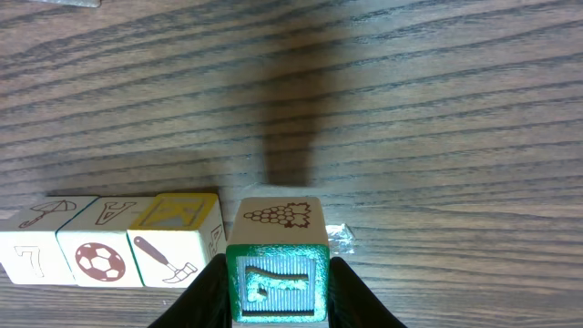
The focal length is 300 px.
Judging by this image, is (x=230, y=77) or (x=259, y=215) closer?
(x=259, y=215)

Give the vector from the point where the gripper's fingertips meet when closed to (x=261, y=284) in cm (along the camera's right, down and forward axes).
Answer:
(-0.7, 0.0, -1.2)

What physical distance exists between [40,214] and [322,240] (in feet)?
0.428

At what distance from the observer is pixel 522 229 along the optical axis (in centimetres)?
13.8

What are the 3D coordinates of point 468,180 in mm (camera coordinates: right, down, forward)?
(80, 8, 130)

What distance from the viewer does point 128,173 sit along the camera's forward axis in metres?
0.139

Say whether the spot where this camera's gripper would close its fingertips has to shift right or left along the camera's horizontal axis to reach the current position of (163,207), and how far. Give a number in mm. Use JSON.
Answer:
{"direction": "left", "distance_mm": 56}

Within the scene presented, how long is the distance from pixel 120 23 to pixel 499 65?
0.145 m

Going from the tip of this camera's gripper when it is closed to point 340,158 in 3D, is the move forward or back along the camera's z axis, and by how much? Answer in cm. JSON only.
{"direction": "forward", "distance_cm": 3.5}

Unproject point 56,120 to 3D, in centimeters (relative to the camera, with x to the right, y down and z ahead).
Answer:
(-10.3, -1.9, 13.0)

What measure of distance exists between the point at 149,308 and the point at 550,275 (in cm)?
22.1

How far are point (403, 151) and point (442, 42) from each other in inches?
1.75

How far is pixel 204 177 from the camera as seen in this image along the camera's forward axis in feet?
0.451

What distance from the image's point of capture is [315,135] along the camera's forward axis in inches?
4.97

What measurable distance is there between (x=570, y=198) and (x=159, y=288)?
21.2 centimetres

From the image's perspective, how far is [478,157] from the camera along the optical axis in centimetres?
12.5

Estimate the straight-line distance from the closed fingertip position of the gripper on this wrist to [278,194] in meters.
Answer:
0.049

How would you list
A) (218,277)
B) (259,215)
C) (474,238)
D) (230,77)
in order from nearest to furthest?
(218,277), (259,215), (230,77), (474,238)

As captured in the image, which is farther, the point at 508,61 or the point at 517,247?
the point at 517,247

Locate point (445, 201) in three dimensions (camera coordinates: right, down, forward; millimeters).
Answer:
(72, 18, 135)

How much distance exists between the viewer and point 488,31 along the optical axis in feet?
0.348

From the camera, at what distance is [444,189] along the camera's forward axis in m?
0.133

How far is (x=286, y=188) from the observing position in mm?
137

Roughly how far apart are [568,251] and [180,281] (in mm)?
182

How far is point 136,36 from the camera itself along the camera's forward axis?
11.4 centimetres

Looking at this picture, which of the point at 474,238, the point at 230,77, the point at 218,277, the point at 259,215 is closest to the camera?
the point at 218,277
